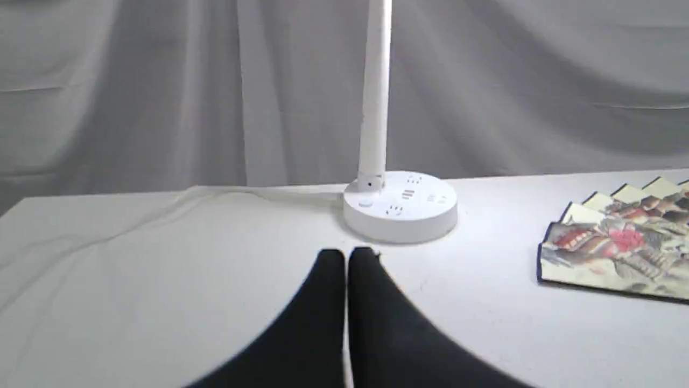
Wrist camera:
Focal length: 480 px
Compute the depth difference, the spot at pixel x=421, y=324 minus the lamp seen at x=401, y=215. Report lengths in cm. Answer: -47.5 cm
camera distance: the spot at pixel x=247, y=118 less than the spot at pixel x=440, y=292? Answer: No
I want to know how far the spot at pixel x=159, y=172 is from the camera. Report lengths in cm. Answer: 145.1 cm
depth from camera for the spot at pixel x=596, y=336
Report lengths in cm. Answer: 41.3 cm
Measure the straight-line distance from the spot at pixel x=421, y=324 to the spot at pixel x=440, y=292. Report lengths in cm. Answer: 41.5 cm
